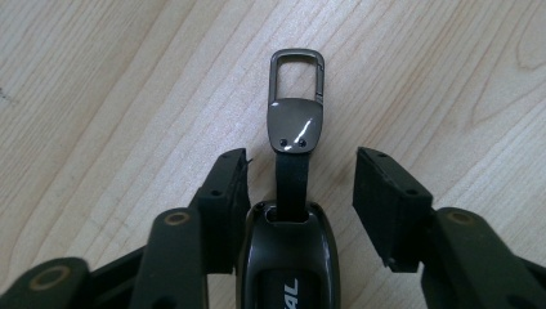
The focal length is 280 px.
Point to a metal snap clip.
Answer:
[295, 97]

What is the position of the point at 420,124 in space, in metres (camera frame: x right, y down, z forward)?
(0.061, -0.013, 0.115)

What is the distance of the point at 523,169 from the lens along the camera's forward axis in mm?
114

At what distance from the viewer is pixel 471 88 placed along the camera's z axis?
0.367ft

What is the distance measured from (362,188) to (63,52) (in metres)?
0.14

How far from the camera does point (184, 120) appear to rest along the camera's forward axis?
0.393 ft

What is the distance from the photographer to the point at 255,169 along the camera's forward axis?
12.0 centimetres

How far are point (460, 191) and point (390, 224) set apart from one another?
6.3 cm

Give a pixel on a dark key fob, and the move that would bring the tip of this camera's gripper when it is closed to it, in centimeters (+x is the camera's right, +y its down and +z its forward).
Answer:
(287,256), offset (-0.5, 2.4, -2.8)

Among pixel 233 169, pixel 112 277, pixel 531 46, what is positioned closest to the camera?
pixel 112 277

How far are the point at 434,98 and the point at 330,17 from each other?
2.11 inches

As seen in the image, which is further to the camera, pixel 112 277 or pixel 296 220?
pixel 296 220

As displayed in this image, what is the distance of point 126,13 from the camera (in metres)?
0.12

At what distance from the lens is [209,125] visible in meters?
0.12

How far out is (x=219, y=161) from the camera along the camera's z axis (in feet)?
0.29

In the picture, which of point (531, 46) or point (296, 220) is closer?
point (296, 220)

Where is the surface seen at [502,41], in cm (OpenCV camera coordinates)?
(9.1, -4.5, 11.0)

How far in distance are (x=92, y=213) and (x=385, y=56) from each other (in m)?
0.14

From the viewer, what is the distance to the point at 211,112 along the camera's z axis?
0.390 feet
